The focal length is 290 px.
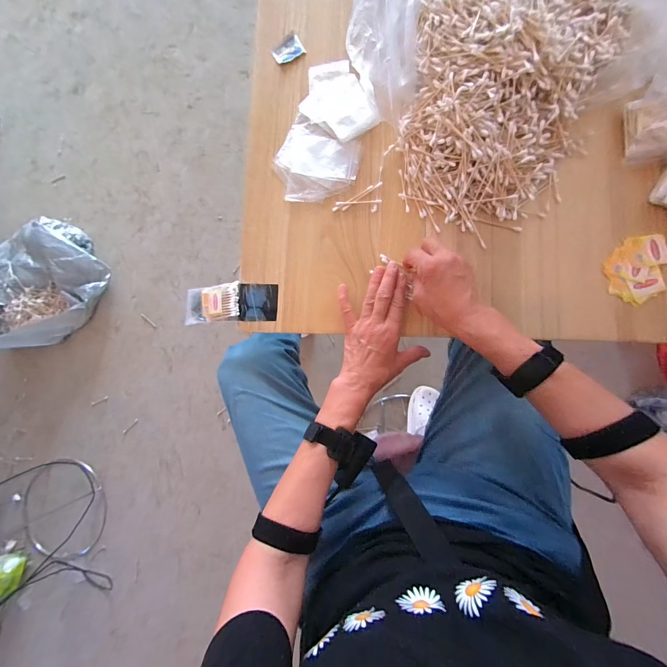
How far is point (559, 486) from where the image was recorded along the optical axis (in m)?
0.378

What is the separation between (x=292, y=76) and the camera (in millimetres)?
502

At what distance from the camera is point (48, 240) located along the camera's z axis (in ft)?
3.497

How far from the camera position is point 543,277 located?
0.405m

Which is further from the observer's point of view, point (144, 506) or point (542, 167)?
point (144, 506)

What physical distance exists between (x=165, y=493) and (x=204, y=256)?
851mm

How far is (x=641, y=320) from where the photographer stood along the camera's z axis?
37.8 centimetres

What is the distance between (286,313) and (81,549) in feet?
4.062

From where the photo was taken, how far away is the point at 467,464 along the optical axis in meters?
0.399

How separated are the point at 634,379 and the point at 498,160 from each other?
0.806 m

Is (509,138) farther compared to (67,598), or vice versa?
(67,598)

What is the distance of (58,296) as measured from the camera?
3.613 ft

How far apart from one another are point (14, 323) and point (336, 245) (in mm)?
1370

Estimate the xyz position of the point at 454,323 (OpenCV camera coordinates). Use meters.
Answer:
(0.142, -0.012, 0.342)

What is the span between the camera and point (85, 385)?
1096 mm

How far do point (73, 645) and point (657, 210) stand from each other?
6.393 ft

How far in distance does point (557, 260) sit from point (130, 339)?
1.256 meters

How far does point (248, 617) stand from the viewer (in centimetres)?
23.8

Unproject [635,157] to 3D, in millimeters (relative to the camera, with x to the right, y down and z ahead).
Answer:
(399, -233, 385)

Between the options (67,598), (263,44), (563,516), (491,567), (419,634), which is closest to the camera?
(419,634)

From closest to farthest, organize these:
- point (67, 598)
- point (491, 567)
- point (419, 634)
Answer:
point (419, 634), point (491, 567), point (67, 598)

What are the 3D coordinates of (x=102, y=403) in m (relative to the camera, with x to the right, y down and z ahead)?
(-0.852, 0.256, 1.073)

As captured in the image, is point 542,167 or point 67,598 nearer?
point 542,167
